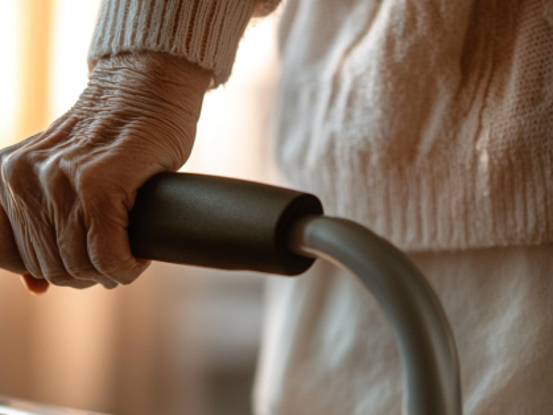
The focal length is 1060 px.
A gripper closing on the black foam handle grip needs an opening of about 4.1 centimetres.
